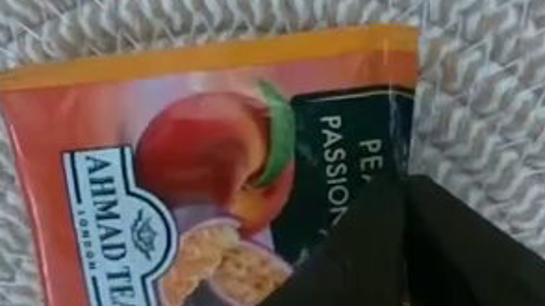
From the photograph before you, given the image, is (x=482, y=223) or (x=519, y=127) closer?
(x=482, y=223)

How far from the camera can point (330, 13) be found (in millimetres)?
104

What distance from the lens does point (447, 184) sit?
0.11m

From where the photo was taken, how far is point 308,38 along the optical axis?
10.2 cm

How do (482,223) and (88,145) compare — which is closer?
(482,223)

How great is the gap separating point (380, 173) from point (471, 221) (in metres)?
0.03

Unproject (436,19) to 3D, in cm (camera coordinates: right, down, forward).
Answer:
(2.9, -2.3, 10.1)

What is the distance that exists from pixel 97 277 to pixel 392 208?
0.190ft

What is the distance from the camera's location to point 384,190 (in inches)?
3.83

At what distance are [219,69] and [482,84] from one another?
0.151 feet

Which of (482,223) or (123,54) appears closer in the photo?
(482,223)

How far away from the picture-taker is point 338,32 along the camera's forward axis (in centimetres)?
10.1

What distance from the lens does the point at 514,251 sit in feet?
0.24

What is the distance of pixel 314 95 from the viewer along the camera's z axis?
10.3 cm

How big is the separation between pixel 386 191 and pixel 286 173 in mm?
19

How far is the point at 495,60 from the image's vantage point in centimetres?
10.2

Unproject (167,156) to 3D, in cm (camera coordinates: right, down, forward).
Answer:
(-1.8, 0.0, 10.8)
